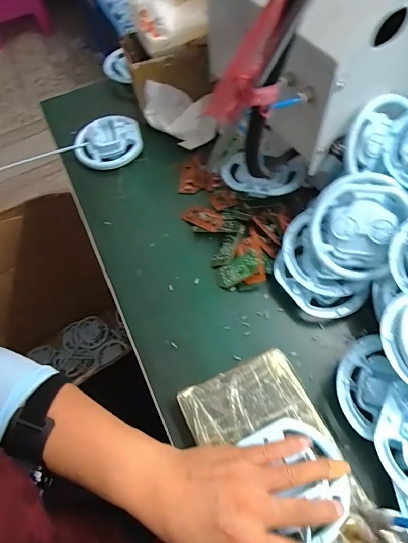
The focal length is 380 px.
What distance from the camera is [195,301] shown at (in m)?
0.46

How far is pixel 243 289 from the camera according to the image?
18.19 inches

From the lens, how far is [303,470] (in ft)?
1.03

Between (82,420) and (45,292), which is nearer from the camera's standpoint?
(82,420)

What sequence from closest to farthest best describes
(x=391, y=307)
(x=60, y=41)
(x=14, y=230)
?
(x=391, y=307), (x=14, y=230), (x=60, y=41)

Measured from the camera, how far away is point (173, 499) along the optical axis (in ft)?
0.95

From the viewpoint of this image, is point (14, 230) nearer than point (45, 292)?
Yes

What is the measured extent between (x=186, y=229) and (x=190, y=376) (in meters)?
0.20

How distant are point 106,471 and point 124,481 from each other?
1.7 centimetres

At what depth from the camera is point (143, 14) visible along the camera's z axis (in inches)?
19.19

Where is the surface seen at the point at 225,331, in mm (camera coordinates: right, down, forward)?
(25, 70, 440)

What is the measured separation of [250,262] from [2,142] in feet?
5.48

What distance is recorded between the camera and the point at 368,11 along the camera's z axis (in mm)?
346

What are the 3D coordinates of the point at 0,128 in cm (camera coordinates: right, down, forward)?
(-89.1, -62.5, 165.4)

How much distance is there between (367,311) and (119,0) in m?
1.54

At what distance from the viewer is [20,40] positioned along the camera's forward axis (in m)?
1.81

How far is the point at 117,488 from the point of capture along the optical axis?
0.968ft

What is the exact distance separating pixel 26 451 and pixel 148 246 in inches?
10.90

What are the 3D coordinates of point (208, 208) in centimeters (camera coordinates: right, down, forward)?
(0.5, -8.4, 51.2)

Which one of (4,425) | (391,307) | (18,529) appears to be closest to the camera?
(18,529)

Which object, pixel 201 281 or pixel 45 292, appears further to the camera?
pixel 45 292

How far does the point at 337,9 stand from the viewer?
33.5 cm

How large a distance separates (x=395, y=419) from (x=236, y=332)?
176 mm
